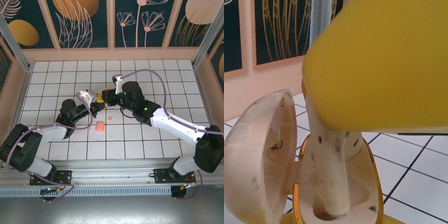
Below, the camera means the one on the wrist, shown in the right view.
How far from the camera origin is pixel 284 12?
698 mm

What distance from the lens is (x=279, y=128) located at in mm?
88

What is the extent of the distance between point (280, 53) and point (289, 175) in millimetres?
678

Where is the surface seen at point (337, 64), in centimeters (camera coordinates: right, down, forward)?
(0.0, -0.8, 4.7)

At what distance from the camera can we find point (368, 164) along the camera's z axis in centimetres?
8.0

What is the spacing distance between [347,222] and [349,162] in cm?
2.3

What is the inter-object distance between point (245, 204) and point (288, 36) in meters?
0.719

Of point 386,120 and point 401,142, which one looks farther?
point 401,142

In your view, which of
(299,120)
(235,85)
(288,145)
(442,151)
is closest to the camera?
(288,145)

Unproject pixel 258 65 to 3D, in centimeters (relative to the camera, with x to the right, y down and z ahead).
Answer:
(-18.6, -11.1, 66.7)

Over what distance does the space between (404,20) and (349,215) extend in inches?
1.74

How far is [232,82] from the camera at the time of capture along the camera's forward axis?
610 mm

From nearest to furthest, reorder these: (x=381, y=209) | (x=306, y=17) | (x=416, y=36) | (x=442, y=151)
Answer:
(x=416, y=36)
(x=381, y=209)
(x=442, y=151)
(x=306, y=17)

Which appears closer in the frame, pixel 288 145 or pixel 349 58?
pixel 349 58

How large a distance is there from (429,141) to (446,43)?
0.616 meters

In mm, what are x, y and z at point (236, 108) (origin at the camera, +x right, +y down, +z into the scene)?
(-233, -9, 638)

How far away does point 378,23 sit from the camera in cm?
4.2

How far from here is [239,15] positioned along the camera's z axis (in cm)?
58.6

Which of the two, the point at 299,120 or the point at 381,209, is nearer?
the point at 381,209

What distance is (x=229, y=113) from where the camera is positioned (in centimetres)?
62.5

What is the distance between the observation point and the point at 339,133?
0.185ft

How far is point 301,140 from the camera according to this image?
22.42 inches
